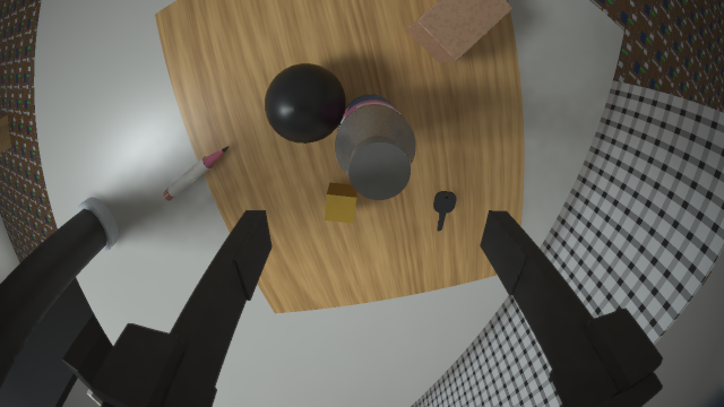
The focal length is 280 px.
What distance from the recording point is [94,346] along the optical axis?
62.6 cm

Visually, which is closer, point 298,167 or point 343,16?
point 343,16

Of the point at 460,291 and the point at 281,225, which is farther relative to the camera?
the point at 460,291

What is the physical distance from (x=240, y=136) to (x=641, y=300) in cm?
63.7

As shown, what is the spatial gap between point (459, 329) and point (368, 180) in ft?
1.259

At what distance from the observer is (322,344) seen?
422 millimetres

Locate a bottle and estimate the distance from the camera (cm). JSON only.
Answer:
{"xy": [377, 154], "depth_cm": 13.0}

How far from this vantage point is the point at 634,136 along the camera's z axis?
1.147ft

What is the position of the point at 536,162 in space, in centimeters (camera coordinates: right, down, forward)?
(20.2, -4.8, 27.9)

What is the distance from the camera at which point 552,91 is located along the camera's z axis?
9.46 inches

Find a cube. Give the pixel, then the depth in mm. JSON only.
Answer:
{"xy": [341, 202], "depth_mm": 268}

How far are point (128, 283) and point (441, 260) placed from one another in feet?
1.763

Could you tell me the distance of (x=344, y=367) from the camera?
1.505 feet

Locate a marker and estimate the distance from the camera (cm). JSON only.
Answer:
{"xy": [192, 174], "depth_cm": 26.7}

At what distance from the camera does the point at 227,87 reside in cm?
24.1

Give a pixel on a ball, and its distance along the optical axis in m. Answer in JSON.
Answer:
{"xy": [304, 103], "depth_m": 0.188}

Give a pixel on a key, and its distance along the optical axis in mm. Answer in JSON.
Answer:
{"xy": [444, 206], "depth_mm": 298}

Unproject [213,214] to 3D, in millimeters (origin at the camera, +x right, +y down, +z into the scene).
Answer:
(-181, 13, 308)

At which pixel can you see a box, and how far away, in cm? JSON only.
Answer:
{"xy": [456, 26], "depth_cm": 17.2}

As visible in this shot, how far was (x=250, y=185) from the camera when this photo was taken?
0.290 metres

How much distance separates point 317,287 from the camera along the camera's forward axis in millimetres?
357

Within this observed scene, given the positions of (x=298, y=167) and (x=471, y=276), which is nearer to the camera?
(x=298, y=167)

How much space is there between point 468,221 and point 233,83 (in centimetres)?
29.6
